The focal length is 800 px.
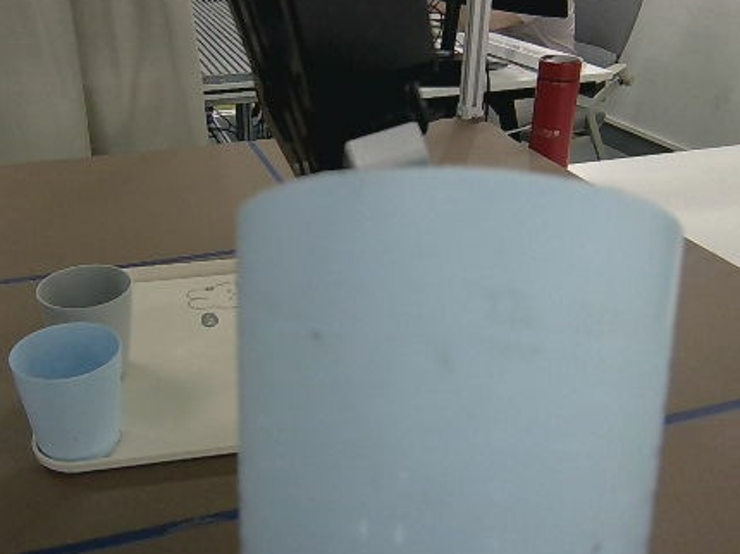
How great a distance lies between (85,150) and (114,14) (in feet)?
0.991

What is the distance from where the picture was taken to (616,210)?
0.457ft

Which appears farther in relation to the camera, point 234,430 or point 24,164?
point 24,164

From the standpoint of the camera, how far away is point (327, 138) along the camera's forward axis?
22.2cm

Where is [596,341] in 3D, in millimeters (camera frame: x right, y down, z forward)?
(38, 11, 140)

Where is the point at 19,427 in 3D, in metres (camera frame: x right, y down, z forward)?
(-0.274, 0.118, 0.608)

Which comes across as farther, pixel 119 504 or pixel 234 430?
pixel 234 430

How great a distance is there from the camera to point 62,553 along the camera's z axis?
1.634 feet

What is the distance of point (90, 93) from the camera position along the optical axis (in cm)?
169.3

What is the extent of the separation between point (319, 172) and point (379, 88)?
0.030m

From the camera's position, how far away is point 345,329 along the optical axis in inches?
5.45

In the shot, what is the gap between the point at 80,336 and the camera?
580mm

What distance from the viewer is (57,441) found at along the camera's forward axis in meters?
0.554

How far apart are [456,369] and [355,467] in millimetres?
26

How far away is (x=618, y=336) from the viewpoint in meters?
0.142

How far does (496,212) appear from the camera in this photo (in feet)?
0.435

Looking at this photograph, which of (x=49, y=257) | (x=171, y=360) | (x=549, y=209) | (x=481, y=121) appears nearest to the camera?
(x=549, y=209)

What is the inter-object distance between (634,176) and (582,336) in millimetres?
1377

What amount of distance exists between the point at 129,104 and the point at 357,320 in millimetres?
1719

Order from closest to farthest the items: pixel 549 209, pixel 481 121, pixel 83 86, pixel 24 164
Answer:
pixel 549 209
pixel 24 164
pixel 481 121
pixel 83 86

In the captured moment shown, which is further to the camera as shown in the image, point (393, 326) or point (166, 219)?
point (166, 219)

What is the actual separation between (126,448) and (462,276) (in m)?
0.514

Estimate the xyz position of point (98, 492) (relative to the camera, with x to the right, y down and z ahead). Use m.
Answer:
(-0.189, 0.151, 0.548)
